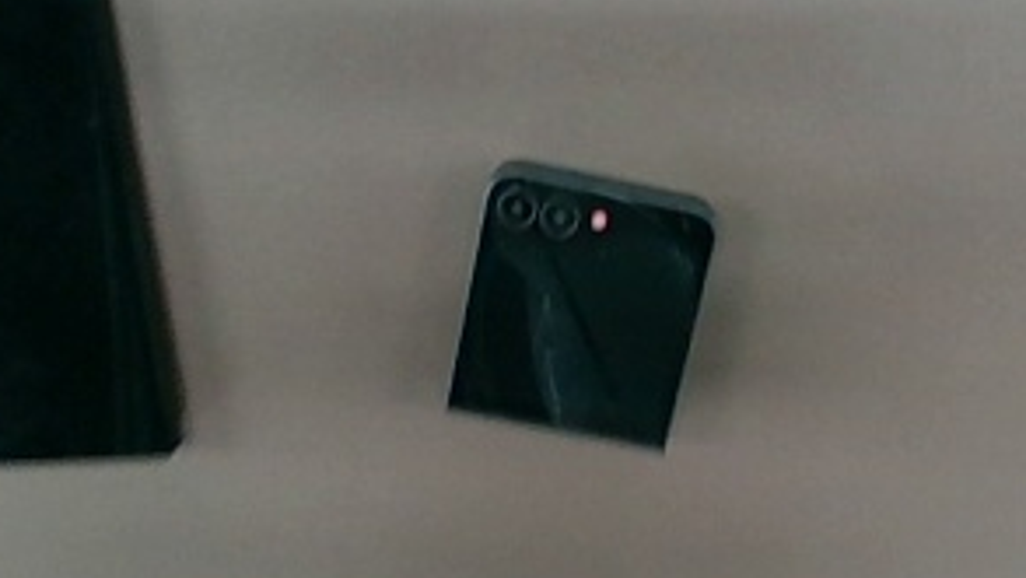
Query: If the items were numbered upward starting from the bottom of the picture, which of the long slim black slab at x=19, y=215 or the small squarish black phone at x=579, y=306 gets the larger number?
Result: the long slim black slab
Query: Is the long slim black slab at x=19, y=215 less or more of a hazard to an arm working on the left side of the view than to one on the right?
Result: more
Query: If the box drawn around the small squarish black phone at x=579, y=306 is expanded until it covers the long slim black slab at x=19, y=215 too, which vertical edge of the box stays where it was, the left or right one?
Result: right
